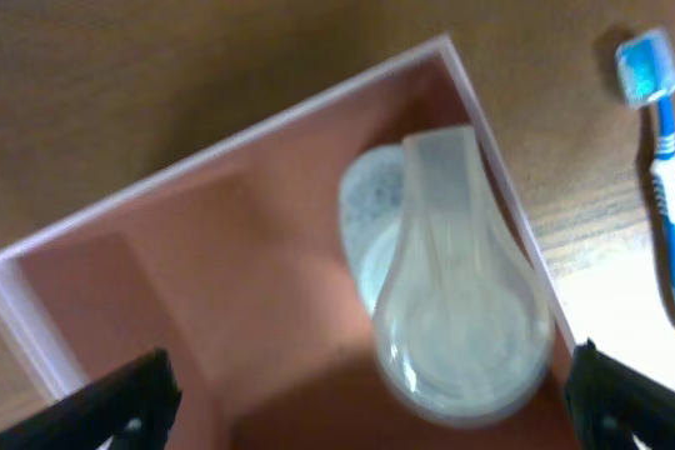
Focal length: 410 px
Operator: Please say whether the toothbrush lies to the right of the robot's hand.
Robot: Yes.
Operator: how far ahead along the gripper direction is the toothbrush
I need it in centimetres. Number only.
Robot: 17.2
